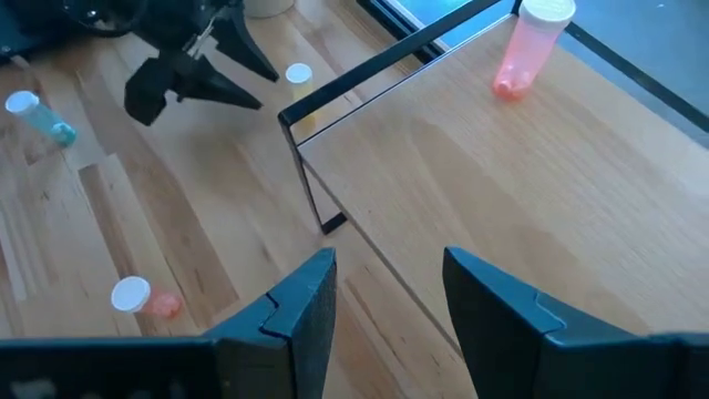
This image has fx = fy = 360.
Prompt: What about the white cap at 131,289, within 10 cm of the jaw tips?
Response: No

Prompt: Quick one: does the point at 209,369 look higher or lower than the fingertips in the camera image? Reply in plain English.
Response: In the camera image, the point at 209,369 appears lower than the fingertips.

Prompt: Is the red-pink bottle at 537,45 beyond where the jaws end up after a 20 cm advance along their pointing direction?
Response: No

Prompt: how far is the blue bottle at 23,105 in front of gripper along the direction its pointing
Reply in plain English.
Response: Measured along the approach axis, the fingertips are short of the blue bottle at 23,105 by 10.7 in.

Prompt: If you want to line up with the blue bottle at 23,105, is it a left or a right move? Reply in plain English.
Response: Relative to the gripper, the blue bottle at 23,105 is on the left.

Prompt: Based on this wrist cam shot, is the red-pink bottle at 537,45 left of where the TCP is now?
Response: No

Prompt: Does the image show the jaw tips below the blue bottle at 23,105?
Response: Yes.

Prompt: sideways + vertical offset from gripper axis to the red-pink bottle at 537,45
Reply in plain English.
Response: The in-plane displacement from the gripper axis to the red-pink bottle at 537,45 amounts to 3.4 in right and 2.6 in up.

